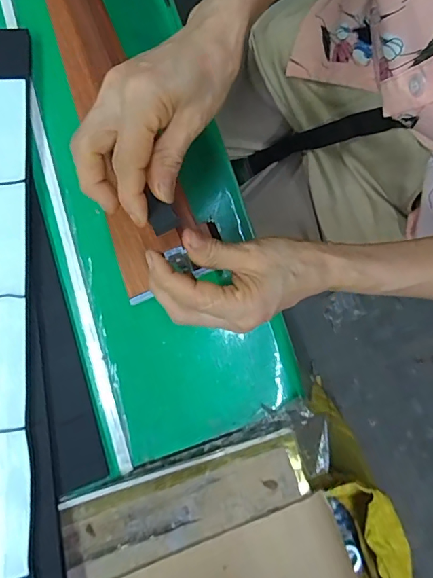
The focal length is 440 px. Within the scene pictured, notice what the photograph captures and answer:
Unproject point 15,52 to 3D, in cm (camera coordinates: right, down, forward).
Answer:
(-18.3, -21.7, 37.0)

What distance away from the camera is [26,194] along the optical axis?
1.216 feet

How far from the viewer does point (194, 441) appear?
0.38m

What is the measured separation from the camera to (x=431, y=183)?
0.40 metres

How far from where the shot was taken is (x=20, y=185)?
1.209 feet

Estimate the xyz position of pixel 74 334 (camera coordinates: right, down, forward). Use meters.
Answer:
(-0.118, 0.033, 0.380)

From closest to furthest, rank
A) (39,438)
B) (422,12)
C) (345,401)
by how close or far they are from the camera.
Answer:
(422,12) → (39,438) → (345,401)

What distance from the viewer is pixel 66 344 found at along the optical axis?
0.38 metres

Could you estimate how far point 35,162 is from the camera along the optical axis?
383 mm

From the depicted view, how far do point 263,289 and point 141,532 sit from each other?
0.23 metres

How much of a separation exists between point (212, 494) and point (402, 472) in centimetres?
80.6

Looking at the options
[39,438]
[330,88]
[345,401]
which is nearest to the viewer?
[39,438]

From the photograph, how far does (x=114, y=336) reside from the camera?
37.6 centimetres

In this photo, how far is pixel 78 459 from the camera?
36.7 cm

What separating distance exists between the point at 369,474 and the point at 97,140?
1.00 m

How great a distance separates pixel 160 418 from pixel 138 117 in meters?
0.25

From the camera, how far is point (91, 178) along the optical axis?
24.0cm

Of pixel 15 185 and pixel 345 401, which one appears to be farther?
pixel 345 401

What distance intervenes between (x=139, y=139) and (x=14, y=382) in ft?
0.77

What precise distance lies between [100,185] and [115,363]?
0.583ft

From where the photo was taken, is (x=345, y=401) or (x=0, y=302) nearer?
(x=0, y=302)

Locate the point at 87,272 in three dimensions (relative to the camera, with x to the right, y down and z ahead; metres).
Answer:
(-0.110, -0.019, 0.380)

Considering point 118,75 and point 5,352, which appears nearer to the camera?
point 118,75
